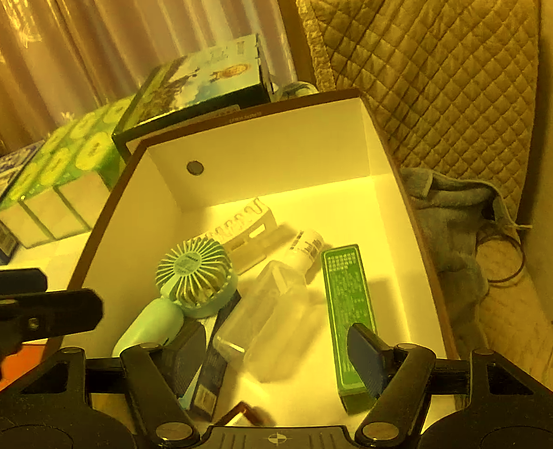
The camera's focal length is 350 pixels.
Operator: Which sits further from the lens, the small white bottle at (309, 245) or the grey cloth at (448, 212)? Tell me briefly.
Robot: The grey cloth, I'd say.
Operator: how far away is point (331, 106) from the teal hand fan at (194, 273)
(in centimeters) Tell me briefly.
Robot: 21.0 cm or so.
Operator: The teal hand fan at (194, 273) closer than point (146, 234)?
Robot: Yes.
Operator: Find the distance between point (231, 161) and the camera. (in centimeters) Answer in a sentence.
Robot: It's 39.2 cm away.
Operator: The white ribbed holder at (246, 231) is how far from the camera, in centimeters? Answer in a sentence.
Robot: It's roughly 33.6 cm from the lens.
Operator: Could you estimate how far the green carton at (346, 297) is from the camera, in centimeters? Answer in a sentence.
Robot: The depth is 23.8 cm.
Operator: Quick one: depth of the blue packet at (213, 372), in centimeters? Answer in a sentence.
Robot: The blue packet at (213, 372) sits about 25.5 cm away.
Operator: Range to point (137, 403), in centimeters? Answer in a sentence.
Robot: The depth is 6.4 cm.
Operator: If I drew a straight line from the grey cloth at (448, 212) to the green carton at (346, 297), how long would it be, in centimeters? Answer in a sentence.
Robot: My estimate is 46.0 cm.
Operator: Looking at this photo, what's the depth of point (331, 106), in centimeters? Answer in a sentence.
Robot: That's 34.1 cm.
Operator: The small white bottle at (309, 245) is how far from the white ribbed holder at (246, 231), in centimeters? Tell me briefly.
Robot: About 6.1 cm apart.
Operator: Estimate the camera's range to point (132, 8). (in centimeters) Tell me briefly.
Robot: Looks like 115.1 cm.
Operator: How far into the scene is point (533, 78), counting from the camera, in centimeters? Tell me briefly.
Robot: 46.7 cm, roughly.
